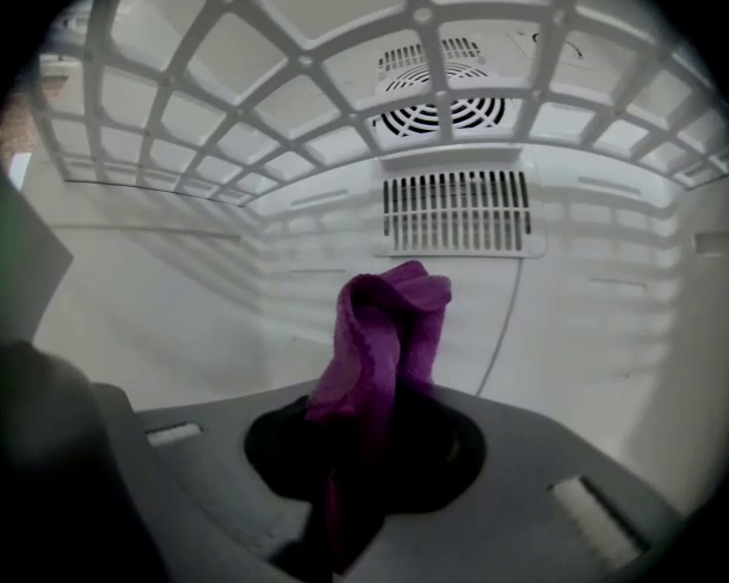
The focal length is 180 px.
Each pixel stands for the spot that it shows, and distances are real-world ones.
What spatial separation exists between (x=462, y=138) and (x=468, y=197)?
0.03 m

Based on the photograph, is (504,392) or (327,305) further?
(327,305)

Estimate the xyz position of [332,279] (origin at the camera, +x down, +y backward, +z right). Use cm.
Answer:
(-0.9, -13.1, -2.4)

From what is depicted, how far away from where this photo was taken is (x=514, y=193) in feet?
0.25

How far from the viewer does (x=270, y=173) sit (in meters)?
0.09

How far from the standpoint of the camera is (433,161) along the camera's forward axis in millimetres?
91

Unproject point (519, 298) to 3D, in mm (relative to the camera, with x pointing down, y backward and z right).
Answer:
(4, -80, 85)

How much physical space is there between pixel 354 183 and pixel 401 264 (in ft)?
0.23

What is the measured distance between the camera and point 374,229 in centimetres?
11.4

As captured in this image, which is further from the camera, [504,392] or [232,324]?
[232,324]

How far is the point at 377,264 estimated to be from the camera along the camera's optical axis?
4.52 inches

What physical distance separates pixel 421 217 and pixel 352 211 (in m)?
0.05

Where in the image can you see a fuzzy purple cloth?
(380, 334)

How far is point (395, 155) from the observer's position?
9.6 centimetres

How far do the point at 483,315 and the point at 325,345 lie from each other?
114mm

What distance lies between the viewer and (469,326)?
0.308ft

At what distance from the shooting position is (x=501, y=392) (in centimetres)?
8.6
